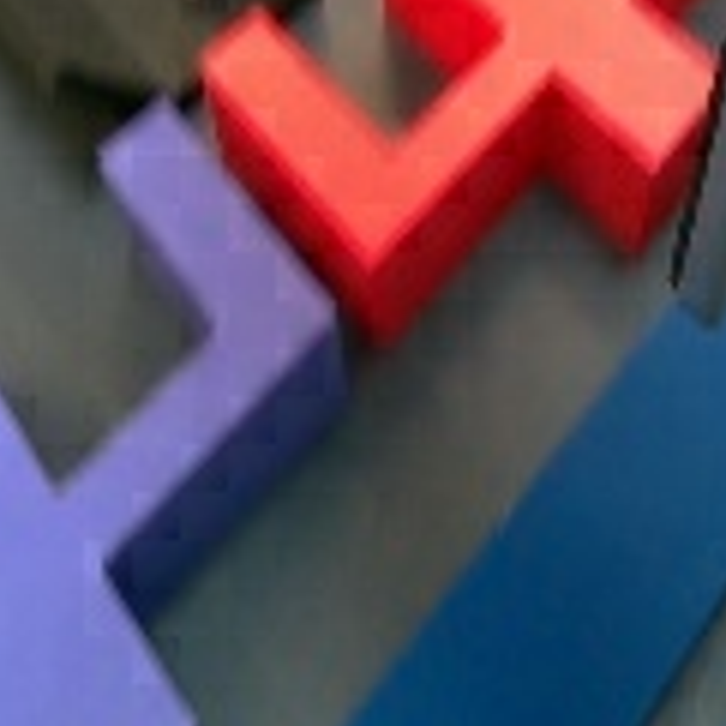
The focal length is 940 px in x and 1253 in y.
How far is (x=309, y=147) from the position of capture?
22.8cm

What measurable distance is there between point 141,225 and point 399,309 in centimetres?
6.4

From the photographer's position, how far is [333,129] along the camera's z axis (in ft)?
0.755

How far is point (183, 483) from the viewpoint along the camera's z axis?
20.0 cm

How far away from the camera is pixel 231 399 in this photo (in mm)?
205

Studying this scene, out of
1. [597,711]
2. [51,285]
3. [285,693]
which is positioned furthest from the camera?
[51,285]

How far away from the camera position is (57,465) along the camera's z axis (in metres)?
0.236

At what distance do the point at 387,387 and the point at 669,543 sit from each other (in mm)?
82

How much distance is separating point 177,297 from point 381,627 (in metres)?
0.081

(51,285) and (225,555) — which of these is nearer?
(225,555)

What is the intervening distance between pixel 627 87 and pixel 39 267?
15.9 cm

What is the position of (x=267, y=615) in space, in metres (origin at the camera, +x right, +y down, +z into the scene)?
(-0.021, 0.042, 0.218)

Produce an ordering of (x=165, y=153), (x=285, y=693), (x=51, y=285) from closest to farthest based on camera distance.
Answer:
1. (x=285, y=693)
2. (x=165, y=153)
3. (x=51, y=285)

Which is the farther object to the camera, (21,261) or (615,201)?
(21,261)

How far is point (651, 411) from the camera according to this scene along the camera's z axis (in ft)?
0.614

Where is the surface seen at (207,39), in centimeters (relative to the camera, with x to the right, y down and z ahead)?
(-4.6, -7.3, 27.9)

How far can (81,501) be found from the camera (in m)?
0.199

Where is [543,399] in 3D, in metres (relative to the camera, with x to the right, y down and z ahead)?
(0.045, 0.007, 0.231)

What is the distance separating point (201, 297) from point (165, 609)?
5.3 cm

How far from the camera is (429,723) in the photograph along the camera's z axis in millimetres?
169

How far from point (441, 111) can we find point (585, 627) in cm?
10.3

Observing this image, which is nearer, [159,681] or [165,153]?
[159,681]

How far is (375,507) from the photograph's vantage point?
22.5 cm
